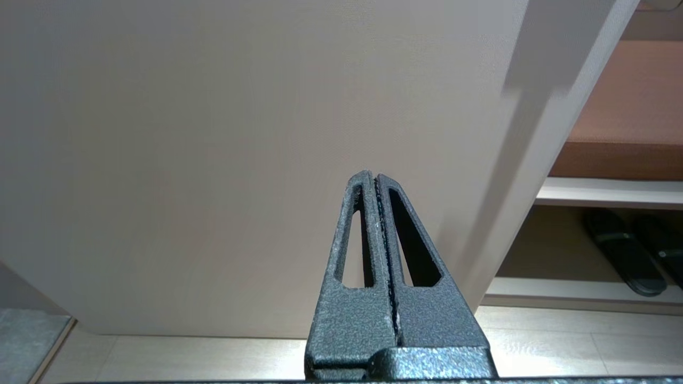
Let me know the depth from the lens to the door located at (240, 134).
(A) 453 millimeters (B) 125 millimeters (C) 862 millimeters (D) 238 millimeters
A
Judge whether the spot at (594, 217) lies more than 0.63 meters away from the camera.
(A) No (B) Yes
B
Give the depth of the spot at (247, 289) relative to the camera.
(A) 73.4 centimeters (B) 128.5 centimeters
A
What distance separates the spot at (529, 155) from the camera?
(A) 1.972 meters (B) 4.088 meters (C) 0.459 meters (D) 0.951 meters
C
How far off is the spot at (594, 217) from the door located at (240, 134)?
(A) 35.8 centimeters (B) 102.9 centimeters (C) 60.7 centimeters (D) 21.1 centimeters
B
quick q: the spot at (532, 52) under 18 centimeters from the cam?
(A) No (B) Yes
A
